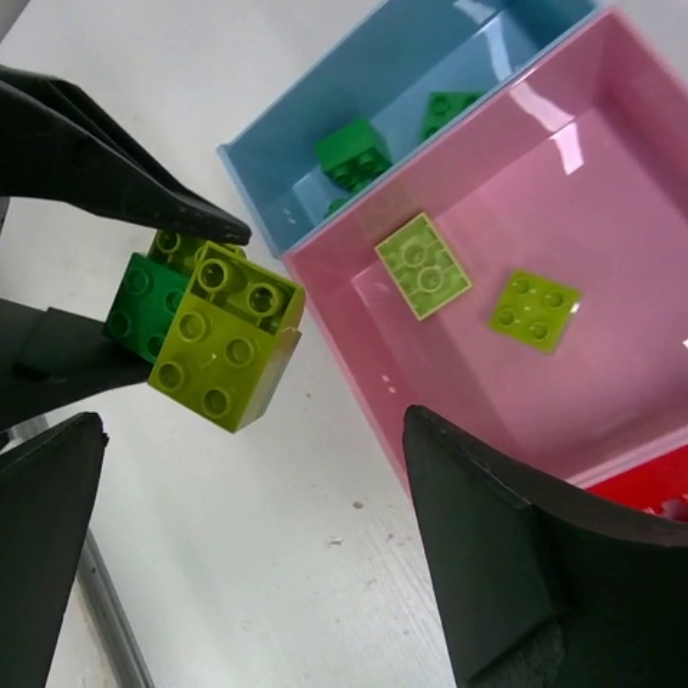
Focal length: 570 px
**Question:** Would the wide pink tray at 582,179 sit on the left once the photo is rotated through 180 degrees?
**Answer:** yes

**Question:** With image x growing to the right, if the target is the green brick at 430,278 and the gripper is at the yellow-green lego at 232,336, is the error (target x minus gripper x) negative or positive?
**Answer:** positive

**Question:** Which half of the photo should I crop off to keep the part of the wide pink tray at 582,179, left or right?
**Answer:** left

